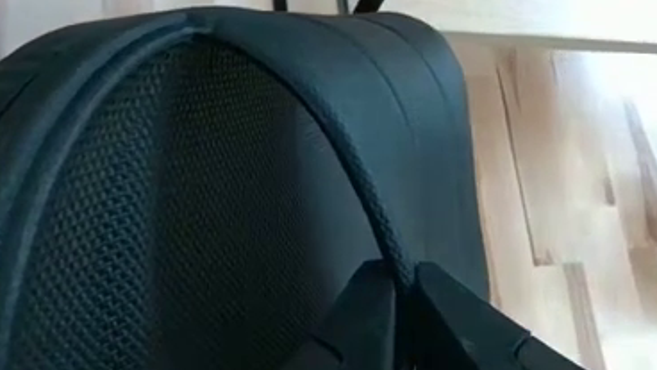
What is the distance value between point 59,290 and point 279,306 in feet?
0.16

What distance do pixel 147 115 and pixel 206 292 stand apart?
36mm

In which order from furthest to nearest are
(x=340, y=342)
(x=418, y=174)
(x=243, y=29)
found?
1. (x=418, y=174)
2. (x=243, y=29)
3. (x=340, y=342)

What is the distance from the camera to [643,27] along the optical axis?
31.8 centimetres

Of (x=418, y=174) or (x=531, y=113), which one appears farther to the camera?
(x=531, y=113)

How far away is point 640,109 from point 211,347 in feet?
1.63

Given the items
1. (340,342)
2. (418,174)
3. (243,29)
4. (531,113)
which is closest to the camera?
(340,342)

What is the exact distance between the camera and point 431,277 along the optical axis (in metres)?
0.10

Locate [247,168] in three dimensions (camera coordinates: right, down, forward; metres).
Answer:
(-0.016, -0.003, 0.120)

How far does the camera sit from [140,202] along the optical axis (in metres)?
0.10

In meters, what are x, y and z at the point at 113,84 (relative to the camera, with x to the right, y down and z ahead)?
(-0.035, -0.016, 0.097)

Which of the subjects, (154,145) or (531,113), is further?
(531,113)

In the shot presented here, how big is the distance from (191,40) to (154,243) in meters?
0.04

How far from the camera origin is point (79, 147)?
0.310 ft

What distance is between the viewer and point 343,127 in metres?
0.10

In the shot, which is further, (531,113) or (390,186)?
(531,113)

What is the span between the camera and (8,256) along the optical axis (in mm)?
83

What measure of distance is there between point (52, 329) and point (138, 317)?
0.052 feet

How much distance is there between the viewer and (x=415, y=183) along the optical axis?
0.12 meters

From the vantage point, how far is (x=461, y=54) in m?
0.47

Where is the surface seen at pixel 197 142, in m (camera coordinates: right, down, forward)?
(-0.025, -0.008, 0.112)

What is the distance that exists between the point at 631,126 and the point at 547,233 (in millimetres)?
141

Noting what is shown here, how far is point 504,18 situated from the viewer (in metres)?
0.29
